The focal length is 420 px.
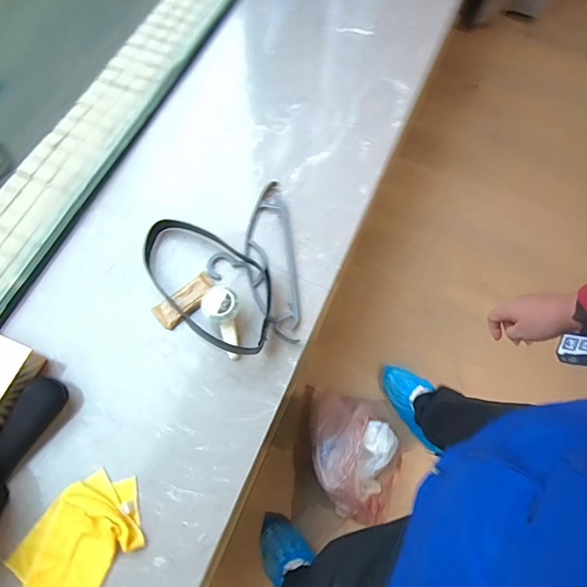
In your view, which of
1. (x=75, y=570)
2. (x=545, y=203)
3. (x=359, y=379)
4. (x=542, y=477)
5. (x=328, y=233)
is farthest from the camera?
(x=545, y=203)

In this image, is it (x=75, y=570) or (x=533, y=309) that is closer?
(x=533, y=309)

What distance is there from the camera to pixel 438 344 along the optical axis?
1.280 m

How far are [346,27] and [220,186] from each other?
64.3 cm

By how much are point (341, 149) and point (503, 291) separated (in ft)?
2.359

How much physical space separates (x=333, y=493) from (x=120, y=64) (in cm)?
127.7

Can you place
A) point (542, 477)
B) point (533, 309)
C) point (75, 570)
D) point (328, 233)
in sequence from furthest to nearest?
point (328, 233) → point (75, 570) → point (533, 309) → point (542, 477)

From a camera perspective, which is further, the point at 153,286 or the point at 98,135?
the point at 98,135

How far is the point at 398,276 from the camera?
133.2 centimetres

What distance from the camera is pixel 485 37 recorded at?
170.5 centimetres

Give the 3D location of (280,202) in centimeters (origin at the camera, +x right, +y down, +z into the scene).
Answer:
(-3.0, -22.1, 102.2)

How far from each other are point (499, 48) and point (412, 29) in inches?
27.85

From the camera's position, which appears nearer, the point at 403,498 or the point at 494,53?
the point at 403,498

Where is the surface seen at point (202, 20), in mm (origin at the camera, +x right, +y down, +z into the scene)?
(-274, -825, 1274)

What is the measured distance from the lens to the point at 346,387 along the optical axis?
1.212m

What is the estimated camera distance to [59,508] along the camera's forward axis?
29.49 inches

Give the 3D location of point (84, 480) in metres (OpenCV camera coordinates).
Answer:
(-0.389, 0.350, 0.787)

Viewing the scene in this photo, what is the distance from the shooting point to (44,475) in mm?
815

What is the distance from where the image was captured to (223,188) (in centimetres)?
106.7

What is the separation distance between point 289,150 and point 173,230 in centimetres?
37.3

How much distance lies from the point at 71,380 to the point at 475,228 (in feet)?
4.278

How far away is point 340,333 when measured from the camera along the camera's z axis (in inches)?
49.29

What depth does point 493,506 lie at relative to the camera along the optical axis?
30.1 cm
